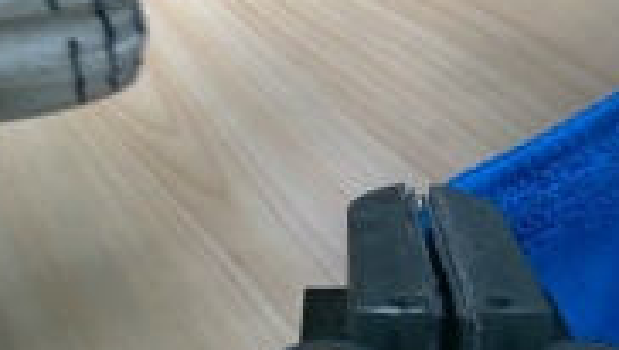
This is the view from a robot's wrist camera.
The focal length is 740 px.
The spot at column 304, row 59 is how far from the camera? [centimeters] 29.6cm
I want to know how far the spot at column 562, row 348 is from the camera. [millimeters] 70mm
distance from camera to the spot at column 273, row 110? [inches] 10.9in
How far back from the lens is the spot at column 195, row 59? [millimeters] 308mm
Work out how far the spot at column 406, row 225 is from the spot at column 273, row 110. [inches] 7.4in
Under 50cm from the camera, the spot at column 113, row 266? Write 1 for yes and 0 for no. 1
